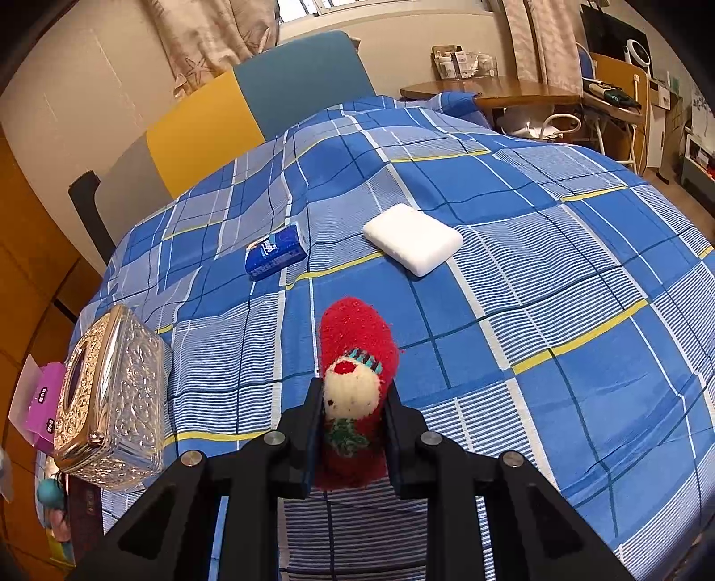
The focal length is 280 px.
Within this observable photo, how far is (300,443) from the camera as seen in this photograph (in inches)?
3.03

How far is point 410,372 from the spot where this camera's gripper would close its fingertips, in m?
0.074

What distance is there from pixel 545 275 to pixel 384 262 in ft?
0.511

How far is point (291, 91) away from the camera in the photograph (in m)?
0.623

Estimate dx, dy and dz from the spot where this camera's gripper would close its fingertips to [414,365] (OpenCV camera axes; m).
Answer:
(0.044, 0.002, 0.064)

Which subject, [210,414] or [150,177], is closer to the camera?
[210,414]

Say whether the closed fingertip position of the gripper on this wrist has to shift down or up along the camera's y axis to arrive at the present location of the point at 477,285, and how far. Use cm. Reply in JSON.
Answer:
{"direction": "up", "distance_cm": 5.9}

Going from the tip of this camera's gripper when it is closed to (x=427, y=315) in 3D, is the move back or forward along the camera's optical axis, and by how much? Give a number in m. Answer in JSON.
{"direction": "forward", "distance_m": 0.085}

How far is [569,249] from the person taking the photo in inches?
7.84

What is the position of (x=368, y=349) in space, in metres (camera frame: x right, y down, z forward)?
(0.007, 0.016, 0.122)

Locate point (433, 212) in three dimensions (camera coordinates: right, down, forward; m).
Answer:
(0.093, -0.112, 0.286)

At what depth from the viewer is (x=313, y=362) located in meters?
0.223

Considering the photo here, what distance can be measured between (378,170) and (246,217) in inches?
11.86

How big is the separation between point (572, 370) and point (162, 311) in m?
0.499

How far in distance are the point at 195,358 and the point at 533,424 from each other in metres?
0.321

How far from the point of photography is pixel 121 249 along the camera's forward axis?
22.96 inches

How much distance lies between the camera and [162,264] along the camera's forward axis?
501 mm

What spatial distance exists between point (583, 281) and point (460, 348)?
13.6 centimetres

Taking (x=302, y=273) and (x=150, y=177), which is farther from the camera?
(x=150, y=177)

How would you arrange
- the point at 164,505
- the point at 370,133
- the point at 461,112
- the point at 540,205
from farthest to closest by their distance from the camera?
1. the point at 461,112
2. the point at 370,133
3. the point at 540,205
4. the point at 164,505

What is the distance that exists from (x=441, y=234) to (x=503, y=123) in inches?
31.69

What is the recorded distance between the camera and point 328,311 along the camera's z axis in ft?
0.474

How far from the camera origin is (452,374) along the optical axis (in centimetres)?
17.8

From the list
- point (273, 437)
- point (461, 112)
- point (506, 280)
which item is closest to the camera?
point (273, 437)

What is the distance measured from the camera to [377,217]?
0.284 m

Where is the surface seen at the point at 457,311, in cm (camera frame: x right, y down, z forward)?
(8.4, -0.1, 20.6)
